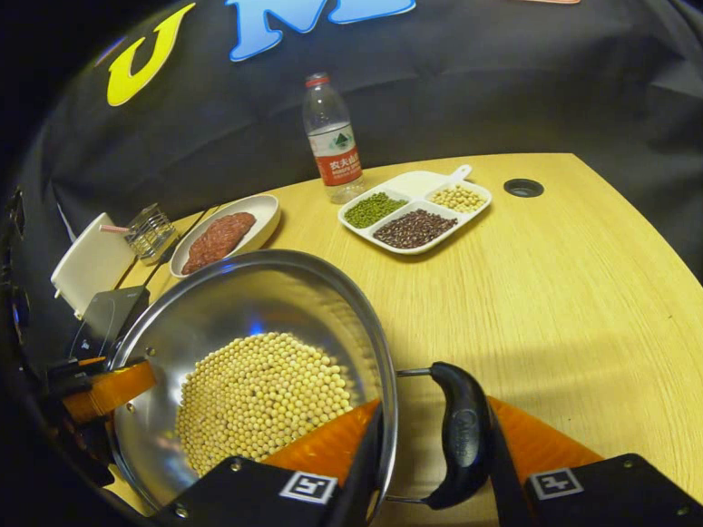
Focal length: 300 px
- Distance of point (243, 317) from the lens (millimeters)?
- It's 263mm away.
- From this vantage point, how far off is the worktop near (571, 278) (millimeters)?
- Looks like 196mm.
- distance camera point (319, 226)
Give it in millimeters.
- 407mm from the camera.
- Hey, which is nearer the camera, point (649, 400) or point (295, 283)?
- That's point (649, 400).
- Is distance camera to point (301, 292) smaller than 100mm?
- No
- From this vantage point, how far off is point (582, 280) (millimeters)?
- Approximately 189mm.
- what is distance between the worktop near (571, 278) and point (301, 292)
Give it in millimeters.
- approx 227mm
